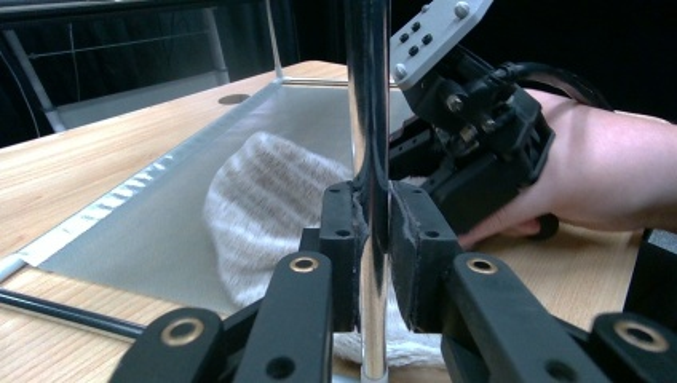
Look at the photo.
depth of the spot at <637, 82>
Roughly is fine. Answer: The camera sees the spot at <637, 82> at a depth of 79 centimetres.
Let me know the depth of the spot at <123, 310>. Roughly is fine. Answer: Relative to the camera, the spot at <123, 310> sits at a depth of 21 centimetres.
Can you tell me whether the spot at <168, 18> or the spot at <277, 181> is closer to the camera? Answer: The nearer to the camera, of the spot at <168, 18> and the spot at <277, 181>, is the spot at <277, 181>.
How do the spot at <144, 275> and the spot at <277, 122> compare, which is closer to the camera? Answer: Comparing the spot at <144, 275> with the spot at <277, 122>, the nearer to the camera is the spot at <144, 275>.
